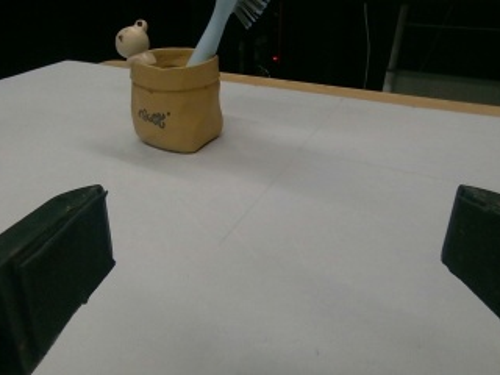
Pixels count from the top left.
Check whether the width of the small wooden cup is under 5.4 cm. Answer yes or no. no
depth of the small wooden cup about 28.0 cm
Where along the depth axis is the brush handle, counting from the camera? about 28.5 cm
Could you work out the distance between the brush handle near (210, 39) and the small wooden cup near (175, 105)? about 6.3 cm
